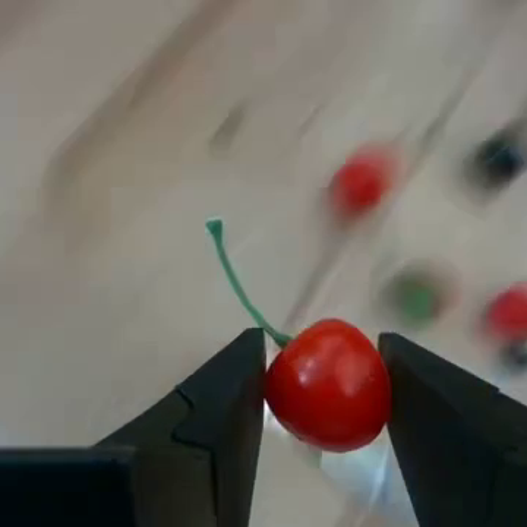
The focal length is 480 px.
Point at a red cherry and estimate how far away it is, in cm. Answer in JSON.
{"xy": [524, 308], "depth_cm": 21.0}
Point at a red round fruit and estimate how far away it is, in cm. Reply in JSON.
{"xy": [328, 393], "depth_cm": 8.5}
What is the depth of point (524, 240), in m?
0.238
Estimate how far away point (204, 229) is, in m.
0.196
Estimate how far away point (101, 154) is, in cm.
19.3
